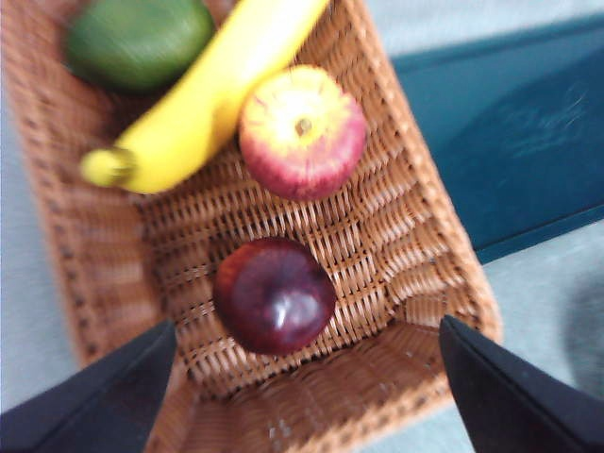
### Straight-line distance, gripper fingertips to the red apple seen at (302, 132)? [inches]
Around 4.9 in.

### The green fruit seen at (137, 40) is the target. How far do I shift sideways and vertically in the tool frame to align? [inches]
Left: 3.7 in / up: 3.3 in.

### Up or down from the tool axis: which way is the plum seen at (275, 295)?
Down.

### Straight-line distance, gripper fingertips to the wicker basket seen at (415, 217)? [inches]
Around 5.5 in.

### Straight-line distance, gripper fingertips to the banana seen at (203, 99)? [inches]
Around 6.2 in.

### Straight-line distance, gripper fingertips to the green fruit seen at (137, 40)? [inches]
Around 7.6 in.

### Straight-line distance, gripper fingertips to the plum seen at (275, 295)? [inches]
Around 3.1 in.

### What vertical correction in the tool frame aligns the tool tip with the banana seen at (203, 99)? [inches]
Up: 2.1 in.

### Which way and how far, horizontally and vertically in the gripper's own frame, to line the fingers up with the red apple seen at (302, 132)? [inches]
Left: 0.2 in / up: 1.6 in.

